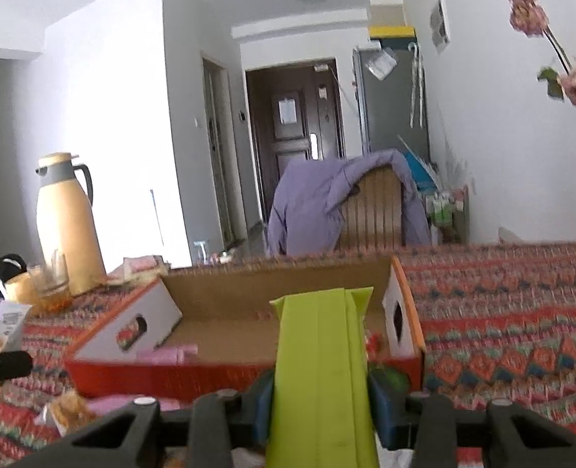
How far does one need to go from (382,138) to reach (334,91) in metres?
1.890

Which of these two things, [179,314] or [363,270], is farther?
[179,314]

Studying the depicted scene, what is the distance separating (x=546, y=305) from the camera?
40.8 centimetres

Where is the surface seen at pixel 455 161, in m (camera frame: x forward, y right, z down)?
(2.181, 1.035, -0.483)

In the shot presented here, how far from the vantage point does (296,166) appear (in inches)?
54.13

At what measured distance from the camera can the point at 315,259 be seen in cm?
74.1

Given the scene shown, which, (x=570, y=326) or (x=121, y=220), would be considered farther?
(x=121, y=220)

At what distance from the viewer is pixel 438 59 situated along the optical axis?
2.256 m

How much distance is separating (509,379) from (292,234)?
3.535 ft

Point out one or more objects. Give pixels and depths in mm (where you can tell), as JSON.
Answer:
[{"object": "lime-green packet", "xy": [322, 378], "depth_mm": 117}, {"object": "box", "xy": [68, 409]}]

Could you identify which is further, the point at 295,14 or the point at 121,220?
the point at 295,14

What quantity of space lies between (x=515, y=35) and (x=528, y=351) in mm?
1266

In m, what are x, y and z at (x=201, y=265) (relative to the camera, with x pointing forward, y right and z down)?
(0.806, -0.188, 0.066)

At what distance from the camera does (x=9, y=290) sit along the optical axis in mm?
628

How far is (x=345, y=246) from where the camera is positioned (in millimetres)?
1315

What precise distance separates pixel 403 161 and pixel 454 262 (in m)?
0.686

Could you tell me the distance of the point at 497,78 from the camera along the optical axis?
4.326ft

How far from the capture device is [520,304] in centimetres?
42.7
